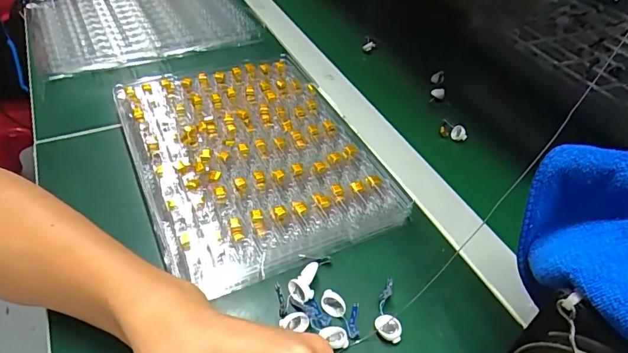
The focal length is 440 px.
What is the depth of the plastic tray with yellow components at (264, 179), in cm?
40.2
